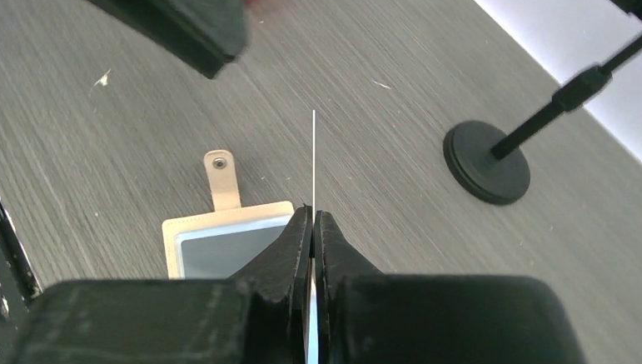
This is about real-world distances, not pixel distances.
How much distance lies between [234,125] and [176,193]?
0.087 metres

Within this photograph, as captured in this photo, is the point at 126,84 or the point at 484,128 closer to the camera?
the point at 126,84

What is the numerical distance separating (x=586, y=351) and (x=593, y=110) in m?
0.403

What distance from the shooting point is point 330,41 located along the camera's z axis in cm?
44.3

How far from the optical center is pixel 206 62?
0.166 meters

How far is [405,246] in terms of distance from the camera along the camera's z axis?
1.094ft

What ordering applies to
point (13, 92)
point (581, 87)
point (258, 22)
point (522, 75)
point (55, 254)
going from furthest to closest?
point (522, 75), point (258, 22), point (581, 87), point (13, 92), point (55, 254)

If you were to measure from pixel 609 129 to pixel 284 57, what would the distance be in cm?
52.9

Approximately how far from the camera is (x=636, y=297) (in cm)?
39.8

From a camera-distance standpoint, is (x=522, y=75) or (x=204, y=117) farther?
(x=522, y=75)

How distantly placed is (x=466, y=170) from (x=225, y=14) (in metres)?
0.326

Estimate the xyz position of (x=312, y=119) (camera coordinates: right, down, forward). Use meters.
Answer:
(-0.009, -0.065, 0.371)

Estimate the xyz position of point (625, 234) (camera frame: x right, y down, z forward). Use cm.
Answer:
(37.9, 6.5, 44.6)

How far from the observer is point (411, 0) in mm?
554

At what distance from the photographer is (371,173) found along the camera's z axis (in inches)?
14.25

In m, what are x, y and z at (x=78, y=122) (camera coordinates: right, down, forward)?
(-0.198, -0.049, 0.290)

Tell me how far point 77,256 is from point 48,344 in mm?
261

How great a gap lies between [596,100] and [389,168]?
0.437 metres

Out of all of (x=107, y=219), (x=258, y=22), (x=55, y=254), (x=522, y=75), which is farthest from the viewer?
(x=522, y=75)

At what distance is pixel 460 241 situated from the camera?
14.02 inches

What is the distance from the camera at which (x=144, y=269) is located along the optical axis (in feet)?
0.834

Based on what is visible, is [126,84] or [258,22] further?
[258,22]

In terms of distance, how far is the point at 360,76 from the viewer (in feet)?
1.407
